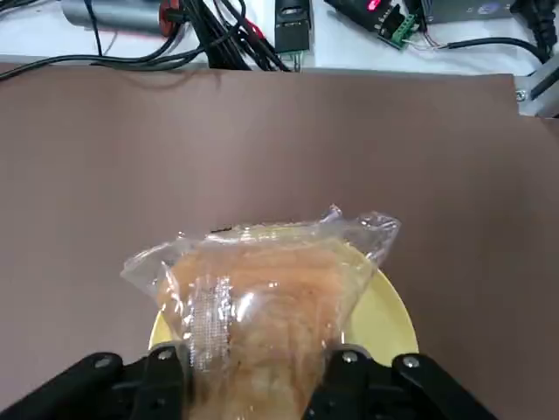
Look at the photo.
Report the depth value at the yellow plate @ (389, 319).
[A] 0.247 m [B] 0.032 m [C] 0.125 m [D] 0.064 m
A
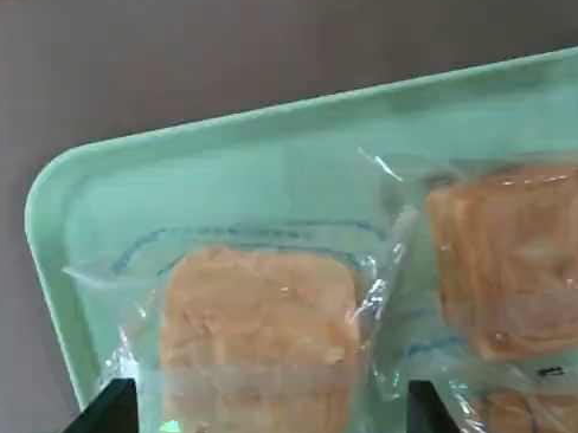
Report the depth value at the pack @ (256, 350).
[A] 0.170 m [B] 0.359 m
A
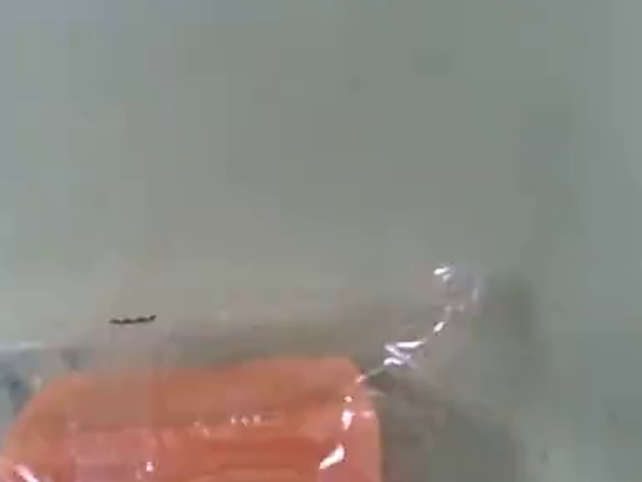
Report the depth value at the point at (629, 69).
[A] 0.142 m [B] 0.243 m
A
